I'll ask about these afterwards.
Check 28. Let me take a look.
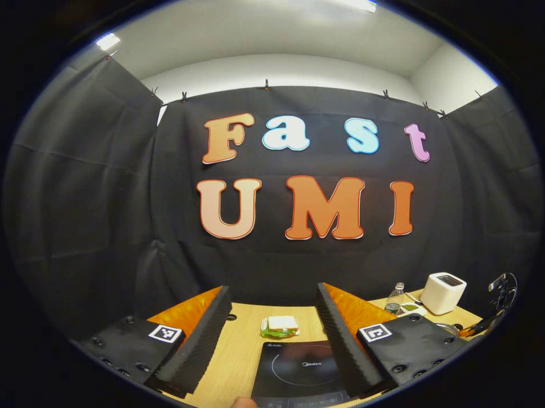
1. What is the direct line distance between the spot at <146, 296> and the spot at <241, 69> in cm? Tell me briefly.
Looks like 171.6 cm.
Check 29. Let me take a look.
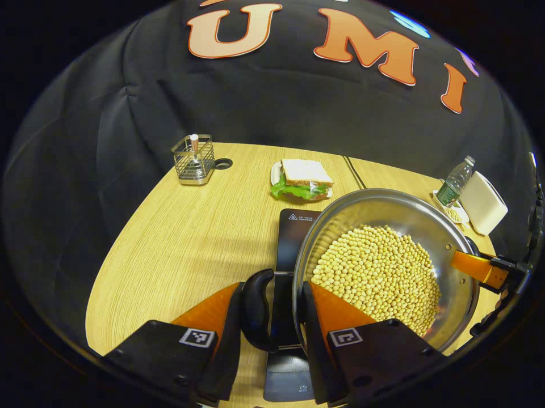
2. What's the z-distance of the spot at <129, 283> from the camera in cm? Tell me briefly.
21.3 cm or so.
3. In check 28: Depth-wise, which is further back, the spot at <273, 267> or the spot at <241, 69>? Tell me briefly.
The spot at <241, 69>, I'd say.
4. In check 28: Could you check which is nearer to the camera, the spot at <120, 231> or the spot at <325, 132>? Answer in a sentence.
The spot at <120, 231> sits closer.
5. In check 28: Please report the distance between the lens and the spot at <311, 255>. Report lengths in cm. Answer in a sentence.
It's about 75.4 cm away.
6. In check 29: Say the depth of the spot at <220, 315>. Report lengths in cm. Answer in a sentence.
It's about 8.5 cm away.
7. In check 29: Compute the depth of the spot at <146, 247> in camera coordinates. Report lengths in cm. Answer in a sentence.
Its depth is about 27.6 cm.
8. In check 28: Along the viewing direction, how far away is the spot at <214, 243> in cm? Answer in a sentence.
It's 78.1 cm away.
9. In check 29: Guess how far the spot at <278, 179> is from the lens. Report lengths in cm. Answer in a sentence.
It's roughly 43.4 cm from the lens.
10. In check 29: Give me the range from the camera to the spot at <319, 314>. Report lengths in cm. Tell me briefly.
8.6 cm.
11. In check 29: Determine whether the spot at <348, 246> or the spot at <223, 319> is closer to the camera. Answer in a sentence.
The spot at <223, 319> is closer to the camera.
